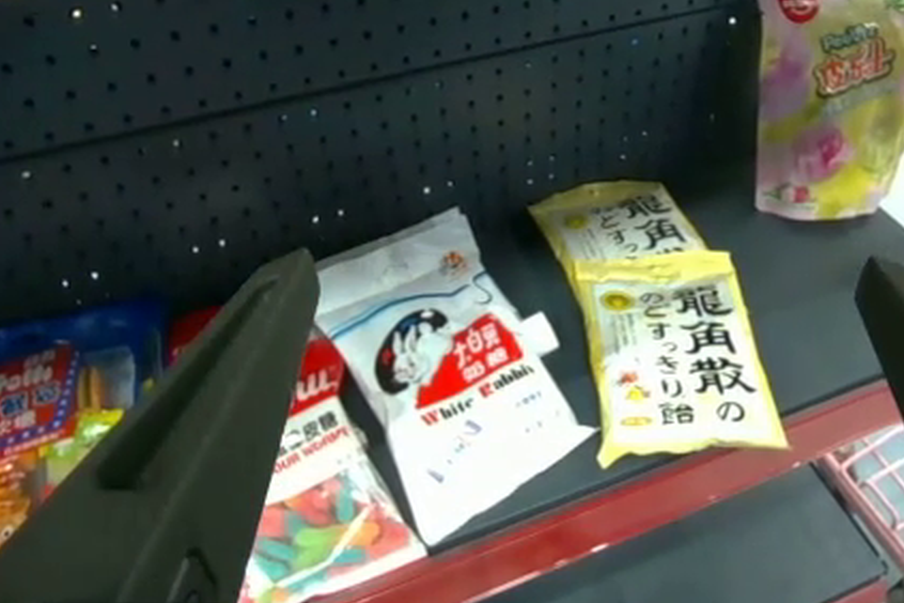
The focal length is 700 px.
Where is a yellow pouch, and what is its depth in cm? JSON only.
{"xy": [684, 394], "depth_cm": 49.7}
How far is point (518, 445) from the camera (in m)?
0.474
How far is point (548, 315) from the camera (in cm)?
57.3
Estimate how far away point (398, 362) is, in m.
0.487
